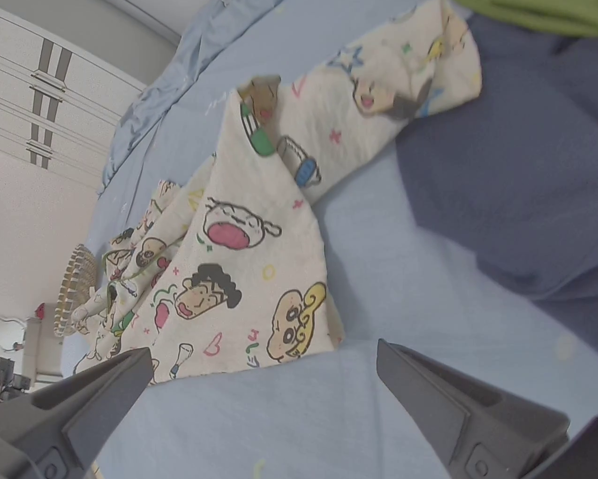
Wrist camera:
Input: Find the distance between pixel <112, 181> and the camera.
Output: 85.7cm
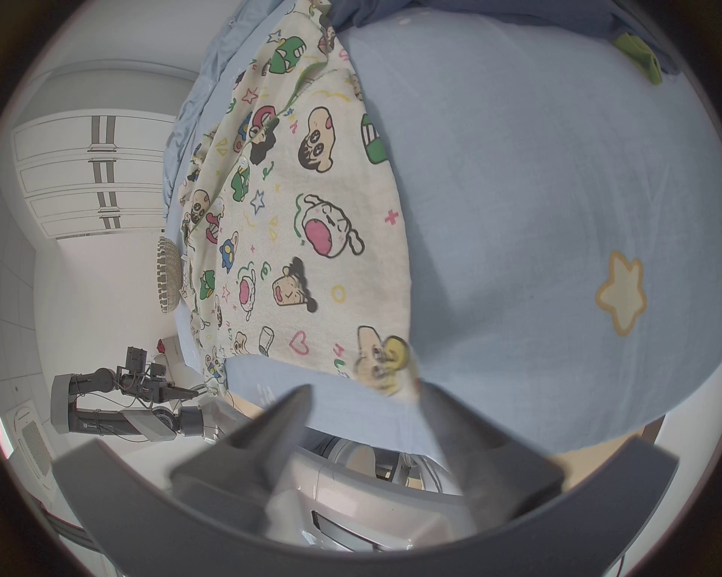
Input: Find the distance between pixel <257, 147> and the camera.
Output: 16.0cm
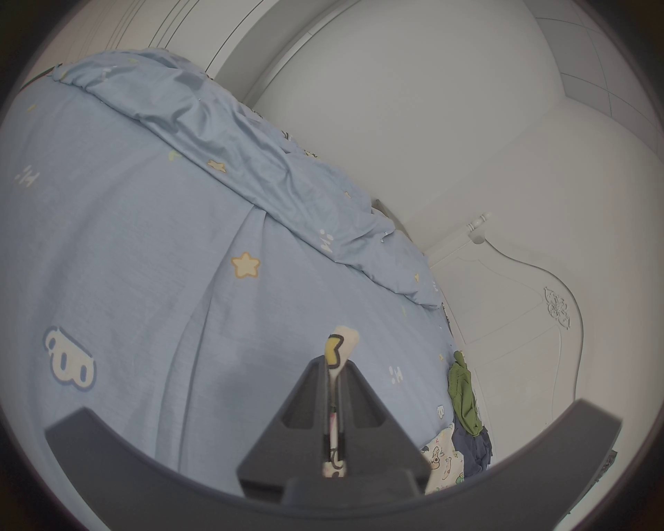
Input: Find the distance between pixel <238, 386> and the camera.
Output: 12.2cm
